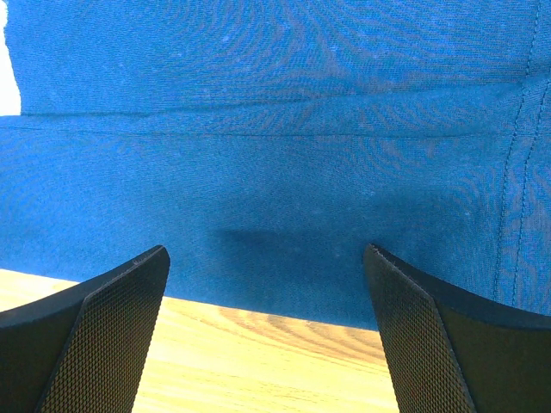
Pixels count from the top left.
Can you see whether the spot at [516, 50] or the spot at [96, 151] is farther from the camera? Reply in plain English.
The spot at [96, 151] sits farther back.
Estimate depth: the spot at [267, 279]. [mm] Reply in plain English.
Roughly 174 millimeters from the viewpoint.
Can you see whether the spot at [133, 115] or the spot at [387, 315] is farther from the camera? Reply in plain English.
The spot at [133, 115] lies farther out.
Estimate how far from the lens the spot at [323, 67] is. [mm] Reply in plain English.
Its depth is about 138 millimeters.
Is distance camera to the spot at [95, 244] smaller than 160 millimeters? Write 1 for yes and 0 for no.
0
